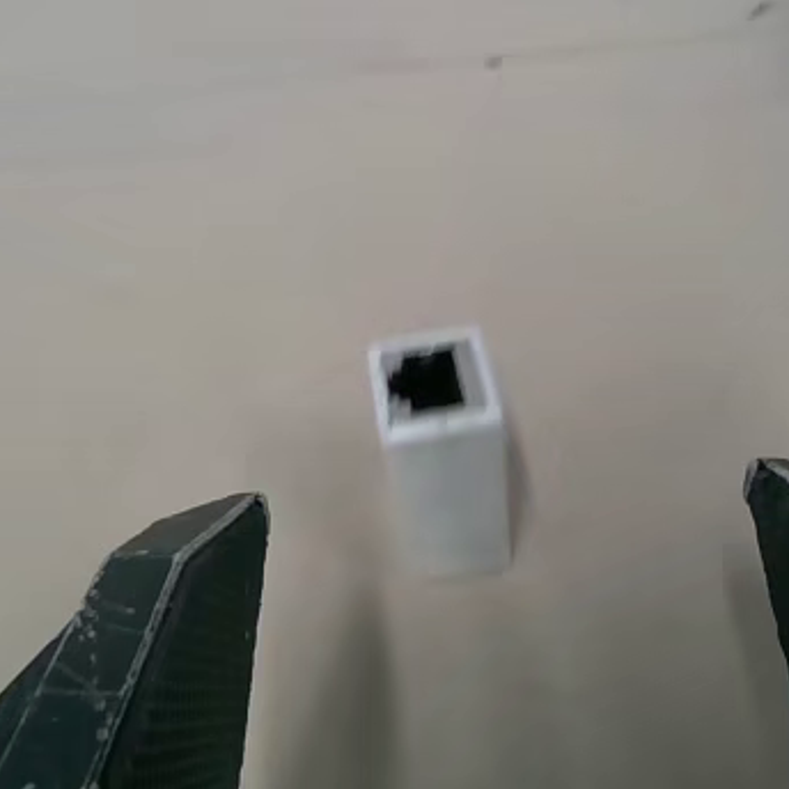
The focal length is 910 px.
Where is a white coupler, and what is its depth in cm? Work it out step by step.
Pixel: (443, 443)
Opposite edges: (388, 467), (509, 443)
Apparent span = √((509 - 388)² + (467 - 443)²) = 123 px
True span ≈ 1.5 cm
Depth = focal length × true span / apparent span = 910 × 1.5 / 123 = 11.1 cm
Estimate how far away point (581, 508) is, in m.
0.132
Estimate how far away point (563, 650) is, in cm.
12.0
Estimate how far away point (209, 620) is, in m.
0.077
